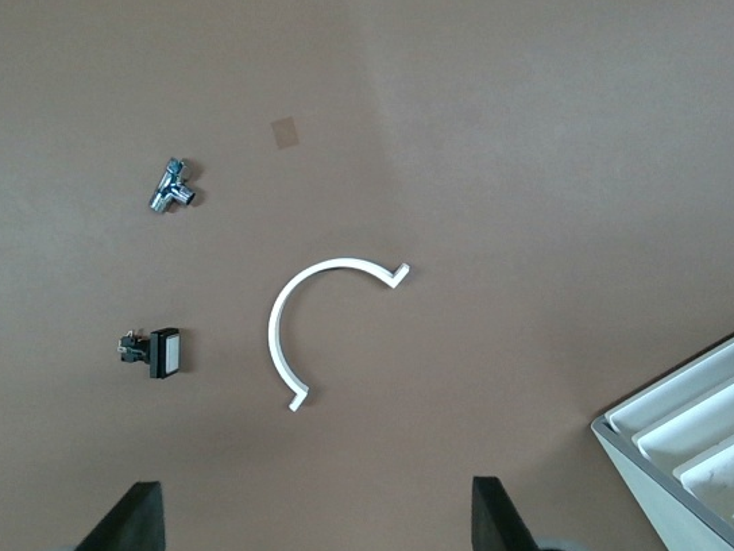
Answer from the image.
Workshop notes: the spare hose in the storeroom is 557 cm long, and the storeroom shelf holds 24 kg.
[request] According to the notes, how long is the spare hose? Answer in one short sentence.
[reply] The spare hose is 557 cm long.
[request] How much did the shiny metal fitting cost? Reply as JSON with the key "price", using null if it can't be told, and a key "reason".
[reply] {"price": null, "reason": "The photo can't show what it cost."}
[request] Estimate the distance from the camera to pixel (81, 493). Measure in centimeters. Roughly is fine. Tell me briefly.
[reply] Pixel (81, 493) lies at roughly 59 centimetres from the camera.
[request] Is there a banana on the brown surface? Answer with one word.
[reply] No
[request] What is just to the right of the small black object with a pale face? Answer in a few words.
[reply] A white C-shaped piece
